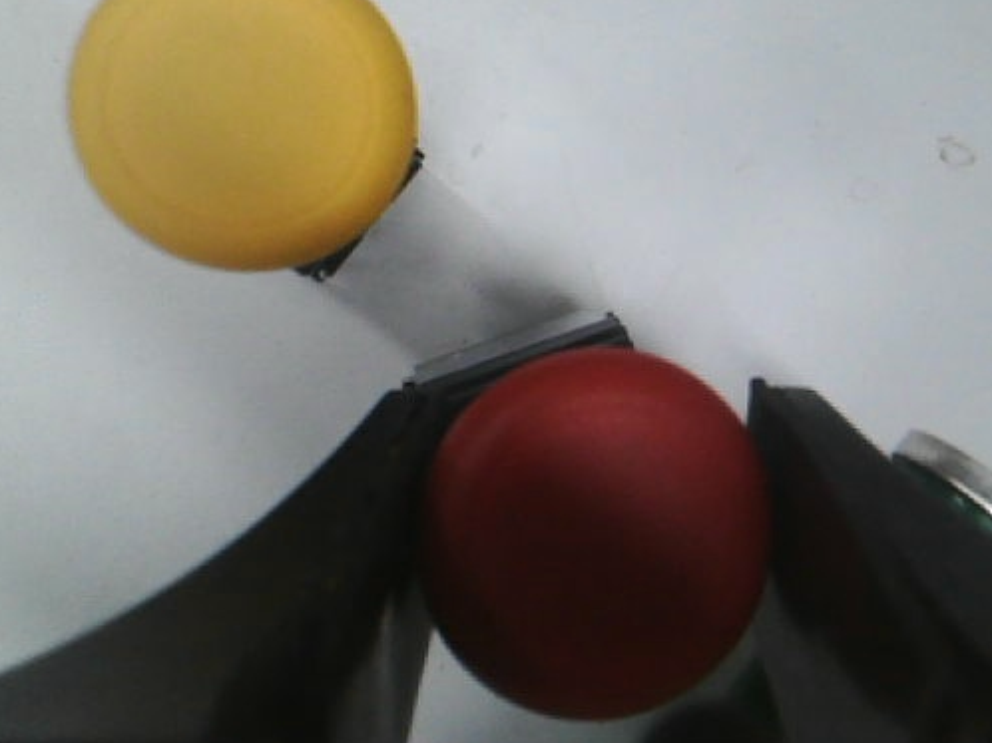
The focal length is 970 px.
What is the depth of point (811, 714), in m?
0.10
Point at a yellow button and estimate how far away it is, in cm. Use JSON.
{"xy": [244, 100], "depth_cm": 11.2}
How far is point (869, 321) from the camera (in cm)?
21.1
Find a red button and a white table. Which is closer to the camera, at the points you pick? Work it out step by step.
Red button: pixel (596, 532), depth ≈ 10.0 cm
White table: pixel (851, 18), depth ≈ 21.1 cm
Depths: 10.0 < 21.1
Answer: red button
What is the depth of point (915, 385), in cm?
21.3
